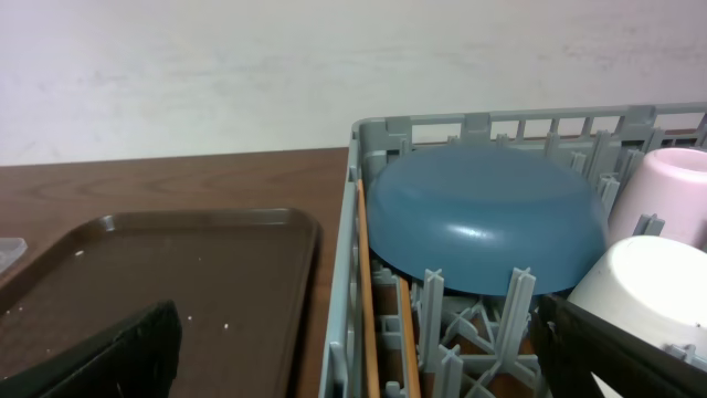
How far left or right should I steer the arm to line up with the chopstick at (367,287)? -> Looks like 1.1 centimeters to the right.
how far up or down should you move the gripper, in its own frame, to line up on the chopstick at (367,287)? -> The gripper's vertical error to the chopstick at (367,287), expressed in its own frame, is 9.0 centimeters down.
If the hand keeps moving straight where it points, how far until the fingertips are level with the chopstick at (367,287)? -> 12.9 centimeters forward.
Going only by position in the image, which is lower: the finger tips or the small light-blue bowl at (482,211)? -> In the image, the finger tips appear lower than the small light-blue bowl at (482,211).
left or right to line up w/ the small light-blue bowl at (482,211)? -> Should be right.
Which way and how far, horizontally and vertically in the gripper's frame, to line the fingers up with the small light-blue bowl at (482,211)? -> The gripper should go 8.8 centimeters to the right and 3.8 centimeters down.
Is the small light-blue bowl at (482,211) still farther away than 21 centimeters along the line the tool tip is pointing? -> No.
